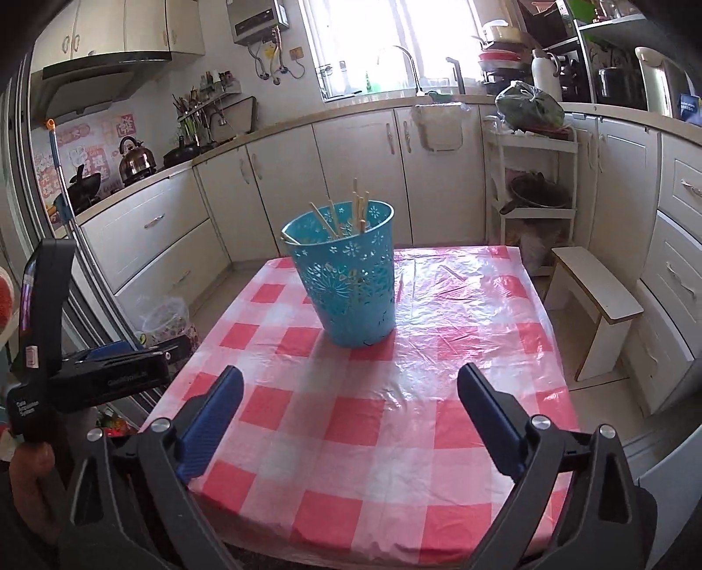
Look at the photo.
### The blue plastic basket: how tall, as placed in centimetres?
15.1 cm.

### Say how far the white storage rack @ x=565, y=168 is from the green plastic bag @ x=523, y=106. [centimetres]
39.0 cm.

